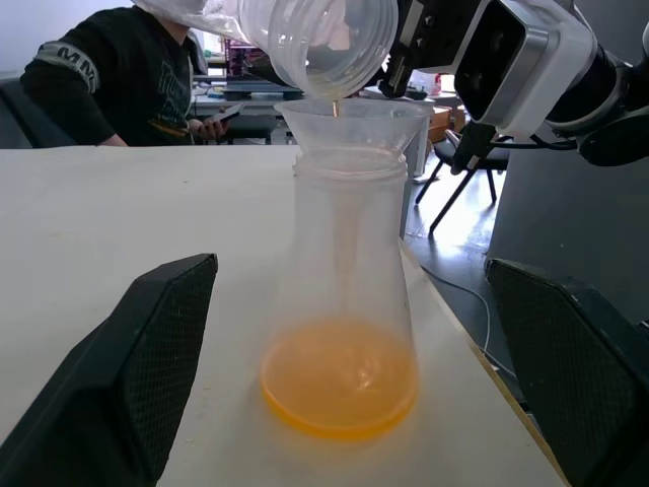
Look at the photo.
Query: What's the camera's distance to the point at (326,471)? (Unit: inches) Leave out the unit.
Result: 6.6
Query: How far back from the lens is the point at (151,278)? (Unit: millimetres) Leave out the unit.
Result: 78
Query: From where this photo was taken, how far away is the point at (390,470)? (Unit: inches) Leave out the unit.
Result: 6.7
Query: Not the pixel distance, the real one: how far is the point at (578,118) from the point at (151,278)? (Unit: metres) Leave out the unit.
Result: 0.309
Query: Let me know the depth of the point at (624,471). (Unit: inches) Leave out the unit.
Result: 2.4
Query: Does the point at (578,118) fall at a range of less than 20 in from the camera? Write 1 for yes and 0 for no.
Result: 1
